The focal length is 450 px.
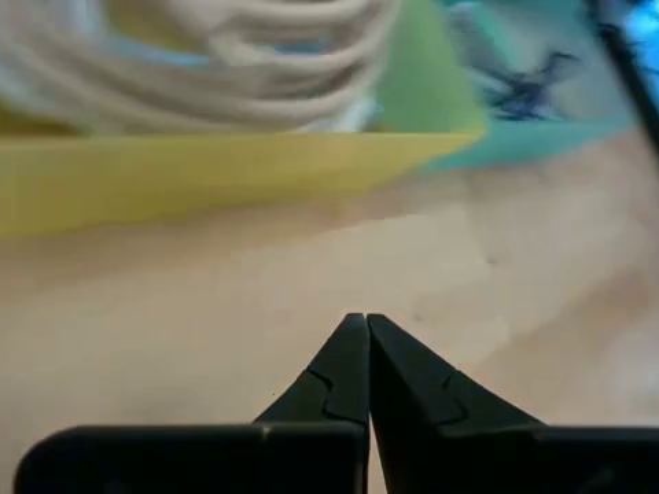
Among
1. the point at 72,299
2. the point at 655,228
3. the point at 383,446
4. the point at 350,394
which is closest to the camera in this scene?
the point at 350,394

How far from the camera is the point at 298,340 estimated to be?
184 millimetres

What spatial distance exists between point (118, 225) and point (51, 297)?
1.29 inches

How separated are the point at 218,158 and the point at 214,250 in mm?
50

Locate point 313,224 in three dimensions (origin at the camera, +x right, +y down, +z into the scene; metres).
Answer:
(-0.008, -0.011, 0.211)

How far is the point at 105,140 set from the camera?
0.103 metres

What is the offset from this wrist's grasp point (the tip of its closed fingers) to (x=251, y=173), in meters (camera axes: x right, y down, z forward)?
(-0.036, -0.046, 0.049)

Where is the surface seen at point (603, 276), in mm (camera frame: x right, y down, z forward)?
(238, 26, 387)

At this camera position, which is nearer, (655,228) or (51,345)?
(51,345)

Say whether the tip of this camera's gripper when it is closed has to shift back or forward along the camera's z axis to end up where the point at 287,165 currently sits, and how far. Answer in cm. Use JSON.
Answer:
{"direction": "forward", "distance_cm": 5.4}

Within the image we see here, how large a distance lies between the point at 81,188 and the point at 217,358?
75mm

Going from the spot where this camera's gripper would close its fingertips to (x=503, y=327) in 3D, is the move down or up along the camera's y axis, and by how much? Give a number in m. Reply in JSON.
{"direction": "down", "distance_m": 0.029}

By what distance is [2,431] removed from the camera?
11.8 cm

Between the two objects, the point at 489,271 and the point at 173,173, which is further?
the point at 489,271

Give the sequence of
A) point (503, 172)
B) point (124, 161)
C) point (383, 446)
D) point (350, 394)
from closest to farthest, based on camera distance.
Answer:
point (350, 394)
point (383, 446)
point (124, 161)
point (503, 172)

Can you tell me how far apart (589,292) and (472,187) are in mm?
146

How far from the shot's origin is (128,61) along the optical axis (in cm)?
13.6

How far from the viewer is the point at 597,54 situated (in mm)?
616

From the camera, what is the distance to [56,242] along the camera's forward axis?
0.142 m

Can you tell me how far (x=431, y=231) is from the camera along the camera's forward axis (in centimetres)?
26.4

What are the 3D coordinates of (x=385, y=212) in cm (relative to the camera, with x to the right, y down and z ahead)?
(3.0, -1.9, 24.5)

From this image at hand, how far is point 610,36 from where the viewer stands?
669 mm

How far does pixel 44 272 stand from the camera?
13.7 cm

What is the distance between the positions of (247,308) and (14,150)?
0.330 feet

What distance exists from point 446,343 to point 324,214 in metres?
0.096

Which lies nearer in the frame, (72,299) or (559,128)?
(72,299)

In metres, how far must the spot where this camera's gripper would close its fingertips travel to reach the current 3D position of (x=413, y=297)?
0.131
